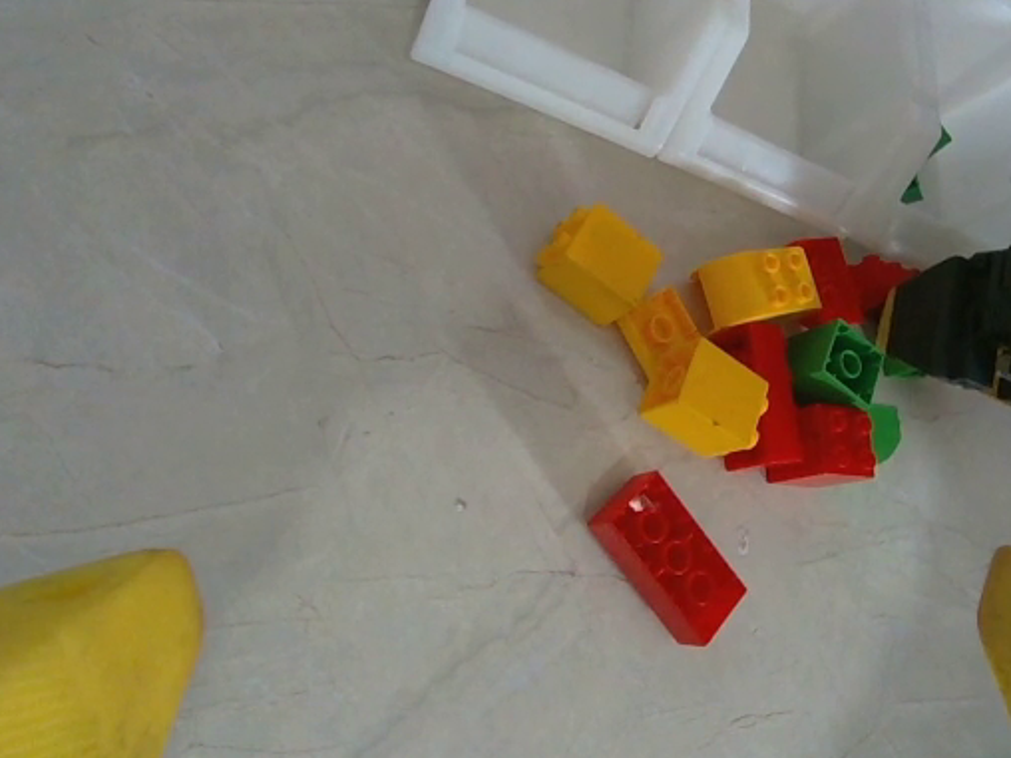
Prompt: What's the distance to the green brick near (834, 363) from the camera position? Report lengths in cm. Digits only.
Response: 36.6

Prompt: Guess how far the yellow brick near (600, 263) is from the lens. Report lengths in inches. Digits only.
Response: 12.9

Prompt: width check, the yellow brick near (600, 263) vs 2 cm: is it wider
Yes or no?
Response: Yes

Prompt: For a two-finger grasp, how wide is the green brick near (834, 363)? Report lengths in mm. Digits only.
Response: 44

